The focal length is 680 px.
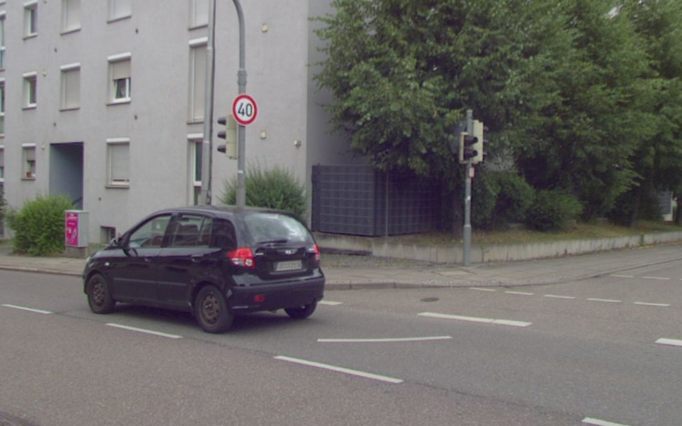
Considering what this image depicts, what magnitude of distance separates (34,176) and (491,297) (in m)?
21.1

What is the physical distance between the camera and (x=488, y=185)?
1739cm

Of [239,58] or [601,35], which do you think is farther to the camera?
[601,35]

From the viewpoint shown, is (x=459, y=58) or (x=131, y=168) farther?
(x=131, y=168)

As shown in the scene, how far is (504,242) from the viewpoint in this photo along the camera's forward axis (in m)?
17.9

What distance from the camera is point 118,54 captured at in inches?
881

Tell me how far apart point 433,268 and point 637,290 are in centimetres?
393

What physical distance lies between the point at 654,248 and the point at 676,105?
195 inches

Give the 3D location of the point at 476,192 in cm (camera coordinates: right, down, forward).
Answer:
(347, -52, 1747)

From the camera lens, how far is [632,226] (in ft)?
86.4

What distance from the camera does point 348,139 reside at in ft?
59.8

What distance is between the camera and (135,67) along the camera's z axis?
21687 millimetres

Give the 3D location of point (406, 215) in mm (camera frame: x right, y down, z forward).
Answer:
(1622, 36, 16921)

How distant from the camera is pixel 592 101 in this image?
19.3 metres

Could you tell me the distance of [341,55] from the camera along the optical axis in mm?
15952

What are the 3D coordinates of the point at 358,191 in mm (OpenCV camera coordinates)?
(434, -500, 16224)

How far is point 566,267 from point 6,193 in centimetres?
2245

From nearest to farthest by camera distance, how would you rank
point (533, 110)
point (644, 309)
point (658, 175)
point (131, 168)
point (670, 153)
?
1. point (644, 309)
2. point (533, 110)
3. point (131, 168)
4. point (670, 153)
5. point (658, 175)

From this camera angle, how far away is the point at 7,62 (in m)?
27.6

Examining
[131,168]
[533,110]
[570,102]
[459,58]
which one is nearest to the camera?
[459,58]

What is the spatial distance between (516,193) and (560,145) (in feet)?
7.84

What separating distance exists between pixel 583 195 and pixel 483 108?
9732 mm

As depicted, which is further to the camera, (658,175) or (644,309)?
(658,175)
